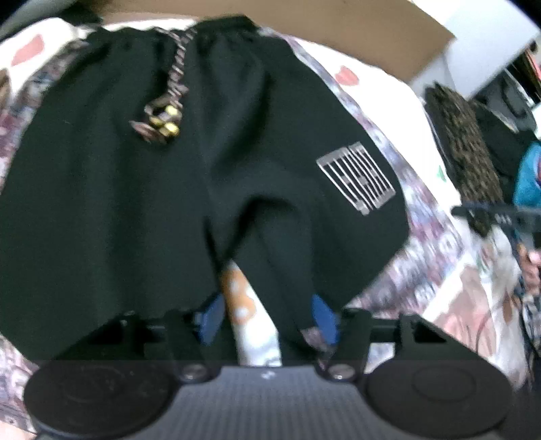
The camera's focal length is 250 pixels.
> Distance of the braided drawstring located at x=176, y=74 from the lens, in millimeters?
Around 245 millimeters.
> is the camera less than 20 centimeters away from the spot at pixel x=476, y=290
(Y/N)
N.
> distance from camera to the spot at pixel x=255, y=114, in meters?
Around 0.249 meters.
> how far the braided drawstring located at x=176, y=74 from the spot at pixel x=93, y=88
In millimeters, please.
Around 108 millimeters.
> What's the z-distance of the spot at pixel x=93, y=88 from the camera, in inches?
Around 8.0 inches.
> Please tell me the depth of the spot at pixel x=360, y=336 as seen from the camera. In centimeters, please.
Around 7.5 centimeters.
